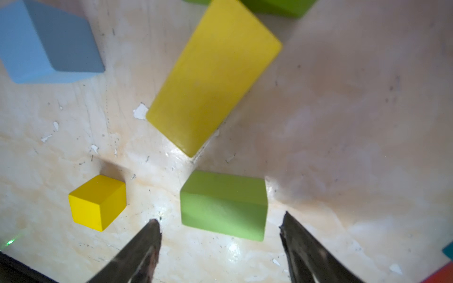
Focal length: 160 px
To help someone find the blue block located at (x=49, y=52), should I tell them to look right of the light green block located at (x=224, y=201) in the image?
no

If a robot mixed up left and right and fetched what it thought was the left one of the blue block located at (x=49, y=52) and the light green block located at (x=224, y=201) in this image, which would it bring, the light green block located at (x=224, y=201) or the blue block located at (x=49, y=52)?
the light green block

